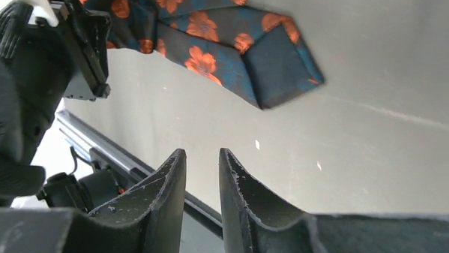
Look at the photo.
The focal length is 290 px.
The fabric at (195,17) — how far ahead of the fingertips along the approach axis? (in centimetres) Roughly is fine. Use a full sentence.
Along the gripper's pointing direction, the fabric lies ahead of the fingertips by 17 centimeters.

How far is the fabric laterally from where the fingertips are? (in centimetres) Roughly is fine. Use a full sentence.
Measured sideways from the fingers, the position of the fabric is 1 centimeter to the left.

